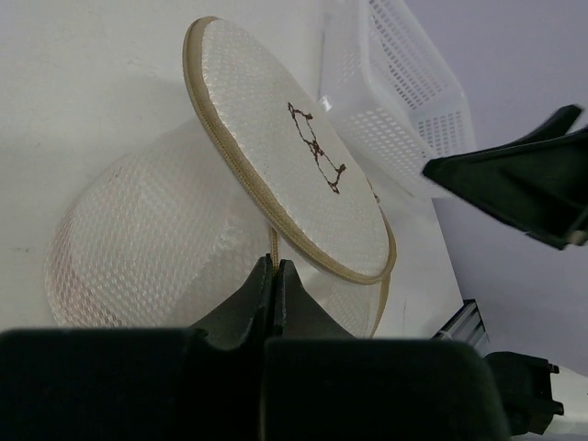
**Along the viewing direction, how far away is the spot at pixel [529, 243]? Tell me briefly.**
Approximately 26.1 inches.

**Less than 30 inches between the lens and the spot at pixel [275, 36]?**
yep

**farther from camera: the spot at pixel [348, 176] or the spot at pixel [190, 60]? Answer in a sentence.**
It would be the spot at pixel [348, 176].

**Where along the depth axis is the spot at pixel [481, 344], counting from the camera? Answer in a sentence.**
It's about 28.0 inches away.

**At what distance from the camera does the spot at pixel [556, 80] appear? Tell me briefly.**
23.7 inches.

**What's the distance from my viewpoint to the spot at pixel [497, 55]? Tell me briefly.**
Approximately 25.7 inches.

